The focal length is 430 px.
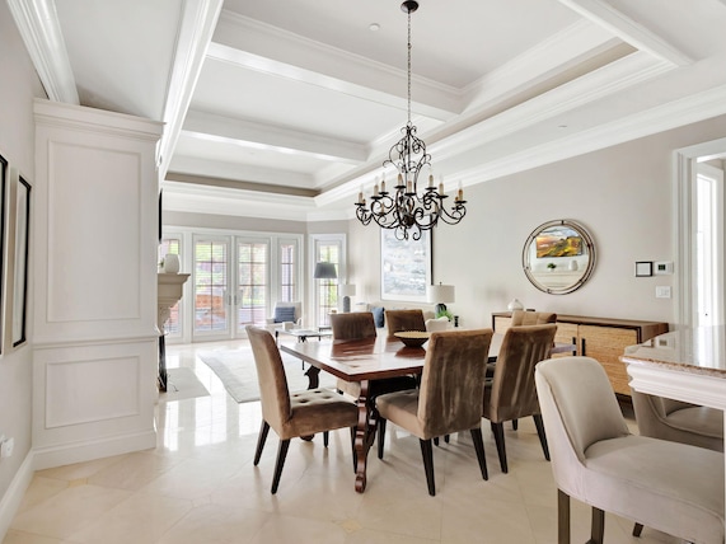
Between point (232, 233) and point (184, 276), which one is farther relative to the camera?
point (232, 233)

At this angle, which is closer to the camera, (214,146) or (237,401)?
(237,401)

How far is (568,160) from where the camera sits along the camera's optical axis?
4660 millimetres

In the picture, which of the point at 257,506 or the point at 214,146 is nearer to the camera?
the point at 257,506

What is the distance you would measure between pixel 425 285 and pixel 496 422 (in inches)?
158

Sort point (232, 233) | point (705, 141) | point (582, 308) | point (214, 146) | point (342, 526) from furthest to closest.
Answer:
point (232, 233), point (214, 146), point (582, 308), point (705, 141), point (342, 526)

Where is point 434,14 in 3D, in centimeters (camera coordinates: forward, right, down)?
(302, 49, -178)

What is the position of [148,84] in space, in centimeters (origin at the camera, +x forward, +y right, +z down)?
(291, -145, -127)

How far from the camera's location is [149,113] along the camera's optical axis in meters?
3.31

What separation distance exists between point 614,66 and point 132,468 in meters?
4.27

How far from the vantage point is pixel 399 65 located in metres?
3.66

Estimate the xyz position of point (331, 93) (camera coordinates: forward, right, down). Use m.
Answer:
(4.30, -0.32, -1.77)

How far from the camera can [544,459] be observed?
2.92 meters

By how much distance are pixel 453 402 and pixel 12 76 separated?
2.90m

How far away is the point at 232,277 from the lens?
8351mm

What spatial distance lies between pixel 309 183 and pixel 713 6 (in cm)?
613

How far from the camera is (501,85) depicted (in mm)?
3813

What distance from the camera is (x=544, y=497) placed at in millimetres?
2416

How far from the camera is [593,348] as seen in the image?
3.92m

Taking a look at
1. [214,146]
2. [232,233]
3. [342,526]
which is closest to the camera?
[342,526]

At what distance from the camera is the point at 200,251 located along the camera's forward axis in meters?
8.07

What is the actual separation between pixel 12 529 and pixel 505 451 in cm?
278

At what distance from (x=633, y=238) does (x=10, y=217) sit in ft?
15.4
